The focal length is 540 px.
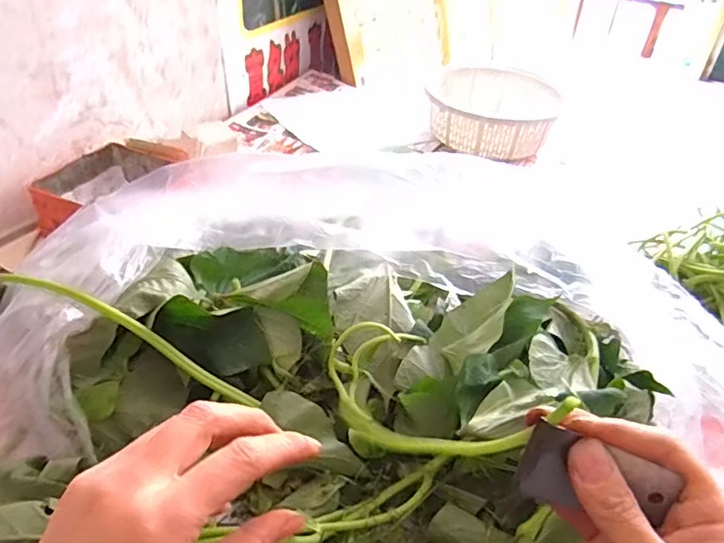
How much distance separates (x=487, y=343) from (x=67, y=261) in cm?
29.2

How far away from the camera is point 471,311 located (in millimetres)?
399

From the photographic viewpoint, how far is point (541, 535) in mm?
304

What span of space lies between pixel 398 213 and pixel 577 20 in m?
1.821

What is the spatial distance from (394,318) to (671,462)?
0.227 metres

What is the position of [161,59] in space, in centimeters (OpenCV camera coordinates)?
(-23.6, -25.1, 65.3)

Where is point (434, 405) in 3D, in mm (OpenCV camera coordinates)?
(47, 87, 347)

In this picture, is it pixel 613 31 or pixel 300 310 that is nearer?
pixel 300 310

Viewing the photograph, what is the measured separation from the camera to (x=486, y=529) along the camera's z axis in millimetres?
311

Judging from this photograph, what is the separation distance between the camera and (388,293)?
43.2 centimetres

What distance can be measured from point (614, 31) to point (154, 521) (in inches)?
89.17

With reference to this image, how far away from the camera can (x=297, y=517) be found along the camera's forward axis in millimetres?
239

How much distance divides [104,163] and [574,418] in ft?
1.820

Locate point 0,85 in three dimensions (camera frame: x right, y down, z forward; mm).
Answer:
(-322, -166, 501)

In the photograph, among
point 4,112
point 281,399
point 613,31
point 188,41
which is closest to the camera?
point 281,399

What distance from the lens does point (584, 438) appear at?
217mm

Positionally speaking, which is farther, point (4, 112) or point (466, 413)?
point (4, 112)

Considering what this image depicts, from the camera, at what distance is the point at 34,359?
333 millimetres

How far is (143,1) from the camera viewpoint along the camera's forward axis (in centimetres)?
60.3

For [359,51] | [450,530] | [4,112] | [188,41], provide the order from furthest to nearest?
1. [359,51]
2. [188,41]
3. [4,112]
4. [450,530]

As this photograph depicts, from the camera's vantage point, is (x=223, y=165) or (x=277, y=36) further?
(x=277, y=36)

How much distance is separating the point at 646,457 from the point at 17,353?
350 mm

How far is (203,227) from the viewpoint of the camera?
432 millimetres
